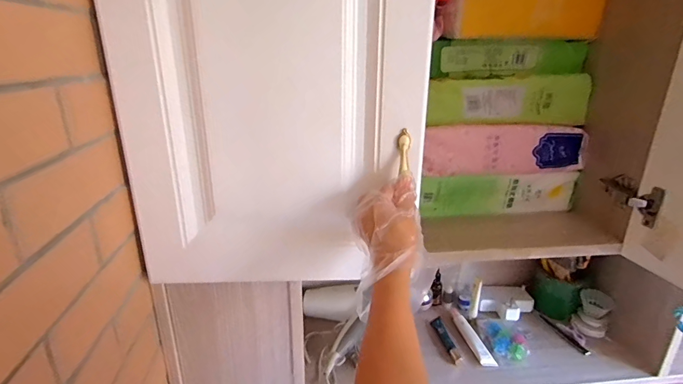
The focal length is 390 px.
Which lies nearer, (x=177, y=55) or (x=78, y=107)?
(x=78, y=107)

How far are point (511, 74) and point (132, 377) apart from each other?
74.5 cm

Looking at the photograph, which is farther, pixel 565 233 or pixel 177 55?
pixel 565 233

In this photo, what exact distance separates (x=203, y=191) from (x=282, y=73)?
0.184 meters

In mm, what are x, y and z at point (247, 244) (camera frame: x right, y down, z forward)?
(-129, 71, 528)

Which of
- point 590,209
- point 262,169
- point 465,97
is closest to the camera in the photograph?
point 262,169

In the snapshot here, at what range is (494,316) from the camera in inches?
36.03

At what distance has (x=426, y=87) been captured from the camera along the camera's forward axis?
0.461m

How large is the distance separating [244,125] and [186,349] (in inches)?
15.09

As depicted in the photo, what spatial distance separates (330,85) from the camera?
18.03 inches

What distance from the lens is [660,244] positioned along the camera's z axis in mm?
569

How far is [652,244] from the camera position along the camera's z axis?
1.895ft

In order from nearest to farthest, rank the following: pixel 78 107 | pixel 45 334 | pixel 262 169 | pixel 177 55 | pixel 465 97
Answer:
pixel 45 334 < pixel 78 107 < pixel 177 55 < pixel 262 169 < pixel 465 97

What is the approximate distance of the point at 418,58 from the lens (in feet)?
1.466

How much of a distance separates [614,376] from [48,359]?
91.2cm

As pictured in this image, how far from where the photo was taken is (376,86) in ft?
1.510

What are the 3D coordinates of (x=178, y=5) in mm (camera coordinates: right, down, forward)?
(-178, -203, 421)

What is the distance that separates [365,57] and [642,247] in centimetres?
51.1

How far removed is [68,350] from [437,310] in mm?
767

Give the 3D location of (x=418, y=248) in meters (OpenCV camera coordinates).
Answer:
(0.084, 0.062, 0.422)

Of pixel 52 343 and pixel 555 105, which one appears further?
pixel 555 105

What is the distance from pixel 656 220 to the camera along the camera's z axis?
0.573 m

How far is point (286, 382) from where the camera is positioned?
0.649 metres
